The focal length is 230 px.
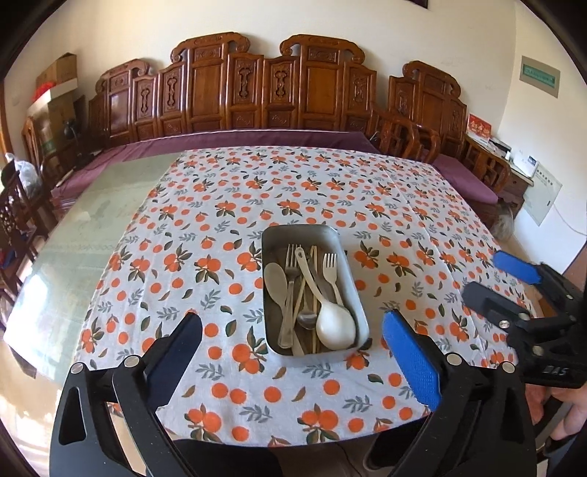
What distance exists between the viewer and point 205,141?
106.7 centimetres

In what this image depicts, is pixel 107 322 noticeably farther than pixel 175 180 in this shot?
No

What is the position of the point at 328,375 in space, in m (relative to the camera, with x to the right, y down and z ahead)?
(0.046, 0.162, 0.255)

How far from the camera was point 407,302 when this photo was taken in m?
0.337

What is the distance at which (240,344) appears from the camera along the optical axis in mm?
278

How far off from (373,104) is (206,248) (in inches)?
54.23

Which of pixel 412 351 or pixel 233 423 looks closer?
pixel 412 351

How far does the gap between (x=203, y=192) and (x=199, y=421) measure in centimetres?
48.6

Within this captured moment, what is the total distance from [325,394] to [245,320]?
151 millimetres

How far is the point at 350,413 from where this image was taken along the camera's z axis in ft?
0.719

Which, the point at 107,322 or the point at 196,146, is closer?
the point at 107,322

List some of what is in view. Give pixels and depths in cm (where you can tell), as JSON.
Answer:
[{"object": "glass-topped table", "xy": [91, 219]}, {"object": "beige spoon", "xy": [275, 280], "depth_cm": 33.3}, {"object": "metal tray", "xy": [273, 239], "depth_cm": 37.4}, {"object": "white ladle spoon", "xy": [336, 324], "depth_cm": 27.1}, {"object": "tablecloth", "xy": [330, 191], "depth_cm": 54.6}]

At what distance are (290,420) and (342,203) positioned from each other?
448 millimetres

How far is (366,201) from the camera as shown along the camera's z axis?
0.528 meters

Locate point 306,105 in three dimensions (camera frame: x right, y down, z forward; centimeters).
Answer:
(8.1, -87.9, 117.0)

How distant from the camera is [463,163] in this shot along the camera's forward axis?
125.4cm

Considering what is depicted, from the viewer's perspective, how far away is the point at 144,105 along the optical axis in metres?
1.051

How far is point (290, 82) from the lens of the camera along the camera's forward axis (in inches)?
42.85
